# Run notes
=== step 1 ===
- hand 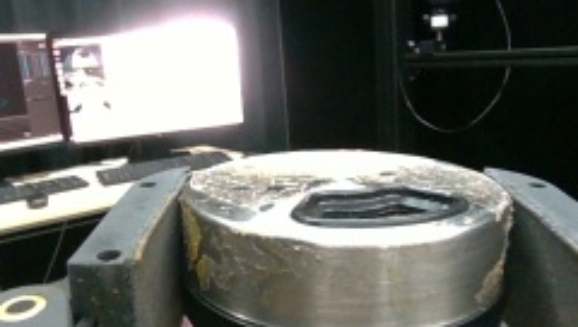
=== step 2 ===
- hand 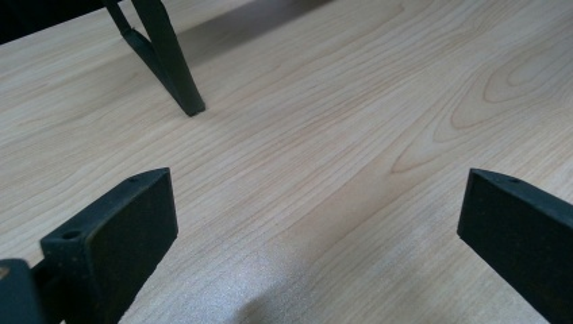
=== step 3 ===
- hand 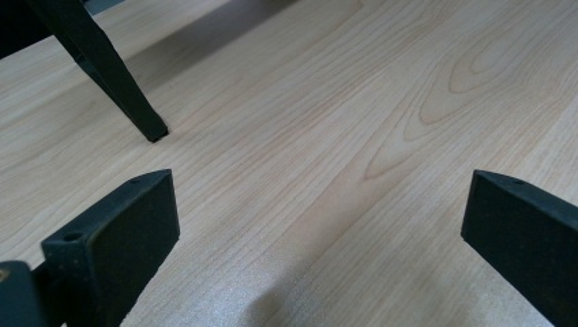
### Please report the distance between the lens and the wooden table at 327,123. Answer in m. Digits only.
0.2

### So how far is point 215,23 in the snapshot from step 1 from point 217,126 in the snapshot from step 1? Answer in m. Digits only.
0.4

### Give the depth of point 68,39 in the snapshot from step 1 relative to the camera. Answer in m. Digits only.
1.9

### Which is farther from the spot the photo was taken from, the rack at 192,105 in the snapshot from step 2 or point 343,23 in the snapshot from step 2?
point 343,23 in the snapshot from step 2

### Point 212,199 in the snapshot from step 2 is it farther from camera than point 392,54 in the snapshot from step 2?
No.

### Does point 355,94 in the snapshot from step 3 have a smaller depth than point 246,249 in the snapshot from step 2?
No.

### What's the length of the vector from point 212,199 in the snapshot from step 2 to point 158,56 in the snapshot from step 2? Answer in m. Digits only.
0.1

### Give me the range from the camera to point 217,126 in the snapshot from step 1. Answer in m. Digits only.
2.3

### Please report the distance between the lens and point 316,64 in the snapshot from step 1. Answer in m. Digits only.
1.6

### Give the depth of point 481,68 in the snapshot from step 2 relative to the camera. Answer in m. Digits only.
0.2

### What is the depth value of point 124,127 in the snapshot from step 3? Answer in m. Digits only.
0.2

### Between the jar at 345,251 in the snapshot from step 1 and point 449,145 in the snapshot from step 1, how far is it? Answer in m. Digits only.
1.5

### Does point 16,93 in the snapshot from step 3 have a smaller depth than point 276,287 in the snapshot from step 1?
No.

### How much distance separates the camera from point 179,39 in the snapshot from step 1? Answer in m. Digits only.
2.1

